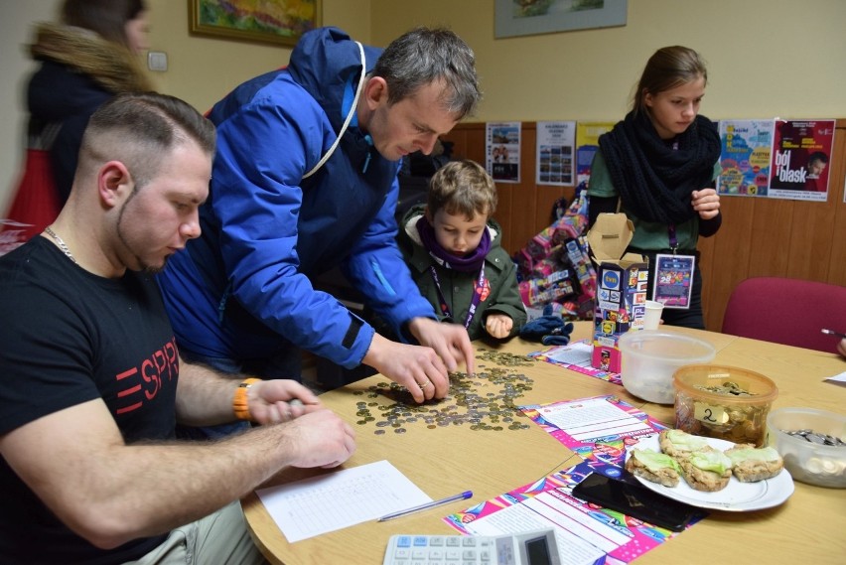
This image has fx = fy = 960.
viewer distance to the black smartphone at pixel (636, 501) ... 1.23m
the white plate at pixel (729, 494) depth estimate ... 1.23m
the gray knit scarf at pixel (659, 166) depth value ... 2.29m
the pile of coins at pixel (460, 401) z-depth ... 1.55m
the lined paper form at pixel (339, 498) depth value ... 1.24m
the spot at (42, 335) camera depth ... 1.14m
farther object (the spot at (34, 465) | the spot at (303, 474)) ... the spot at (303, 474)
the spot at (418, 122) depth ... 1.57m
